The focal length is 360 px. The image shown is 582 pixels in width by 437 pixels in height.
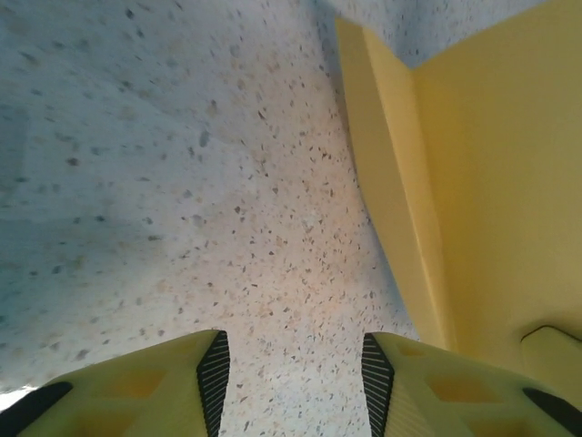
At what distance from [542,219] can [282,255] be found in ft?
0.351

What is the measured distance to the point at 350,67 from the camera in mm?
147

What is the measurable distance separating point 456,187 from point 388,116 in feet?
0.157

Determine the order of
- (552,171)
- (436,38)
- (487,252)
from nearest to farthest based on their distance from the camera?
1. (552,171)
2. (487,252)
3. (436,38)

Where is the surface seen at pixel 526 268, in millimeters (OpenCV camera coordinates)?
(99, 21, 147)

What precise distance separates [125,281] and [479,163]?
14.7 cm

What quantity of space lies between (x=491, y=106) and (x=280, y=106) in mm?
87

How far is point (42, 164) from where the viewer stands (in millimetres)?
93

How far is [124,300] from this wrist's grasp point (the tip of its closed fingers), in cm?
5.9

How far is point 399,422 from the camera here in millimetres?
63

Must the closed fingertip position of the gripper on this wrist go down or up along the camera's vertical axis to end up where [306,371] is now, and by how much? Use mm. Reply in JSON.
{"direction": "down", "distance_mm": 44}

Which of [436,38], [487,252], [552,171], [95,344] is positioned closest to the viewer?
[95,344]

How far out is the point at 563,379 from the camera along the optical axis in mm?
134

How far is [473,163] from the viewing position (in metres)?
0.154

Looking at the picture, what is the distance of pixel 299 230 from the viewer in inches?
6.34

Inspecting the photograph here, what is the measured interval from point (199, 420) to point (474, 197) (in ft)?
0.463

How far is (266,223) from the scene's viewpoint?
14.8 cm

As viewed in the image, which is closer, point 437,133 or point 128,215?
point 128,215

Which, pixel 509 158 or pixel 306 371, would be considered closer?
pixel 509 158

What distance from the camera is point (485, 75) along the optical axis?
14.4cm

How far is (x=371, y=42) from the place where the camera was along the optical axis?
5.49 inches

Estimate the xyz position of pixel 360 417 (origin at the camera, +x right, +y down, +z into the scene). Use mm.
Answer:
(44, 125, 221)

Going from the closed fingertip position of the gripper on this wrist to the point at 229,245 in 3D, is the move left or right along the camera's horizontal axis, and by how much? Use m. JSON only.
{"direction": "left", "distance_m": 0.025}

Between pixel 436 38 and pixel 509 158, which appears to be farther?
pixel 436 38

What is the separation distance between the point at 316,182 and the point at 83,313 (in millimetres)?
105

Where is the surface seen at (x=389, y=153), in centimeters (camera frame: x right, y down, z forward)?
(4.1, -2.7, 14.8)

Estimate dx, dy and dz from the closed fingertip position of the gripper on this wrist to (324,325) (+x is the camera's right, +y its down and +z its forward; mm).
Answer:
(16, 21, 90)
